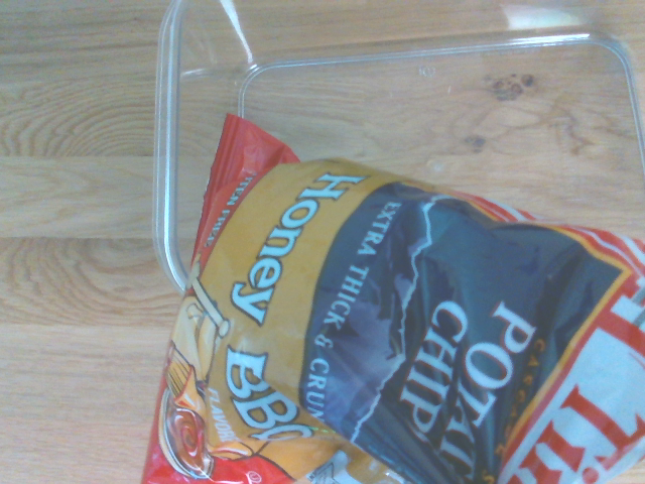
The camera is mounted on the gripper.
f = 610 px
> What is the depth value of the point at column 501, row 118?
35.8 centimetres.
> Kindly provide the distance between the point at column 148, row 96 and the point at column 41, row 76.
6.8 centimetres.
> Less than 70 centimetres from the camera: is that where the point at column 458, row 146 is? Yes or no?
Yes.
